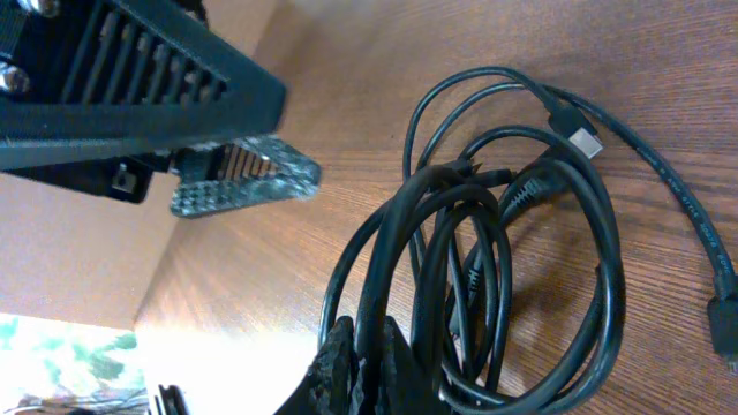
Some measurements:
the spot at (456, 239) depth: 24.3 cm.
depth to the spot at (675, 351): 14.5 cm.
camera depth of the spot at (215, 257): 55.0 cm.
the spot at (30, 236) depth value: 65.3 cm.
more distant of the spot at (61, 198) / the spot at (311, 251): The spot at (61, 198).
